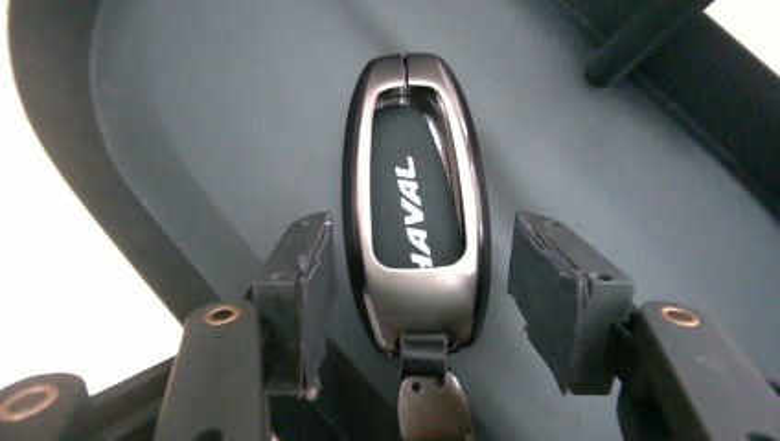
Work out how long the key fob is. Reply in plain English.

Approximately 6.8 centimeters.

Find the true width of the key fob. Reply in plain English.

Looks like 3.3 centimeters.

